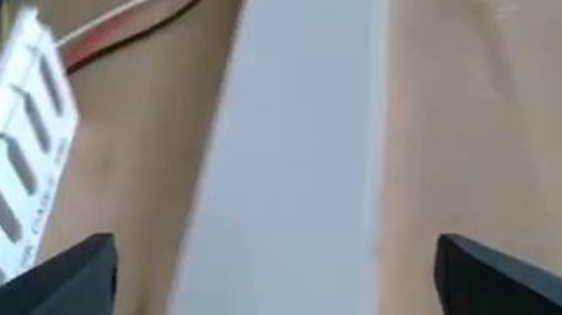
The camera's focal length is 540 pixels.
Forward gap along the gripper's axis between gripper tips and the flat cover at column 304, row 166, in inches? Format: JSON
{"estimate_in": 2.6}
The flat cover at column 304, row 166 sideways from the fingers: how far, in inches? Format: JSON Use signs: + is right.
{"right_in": 0.5}
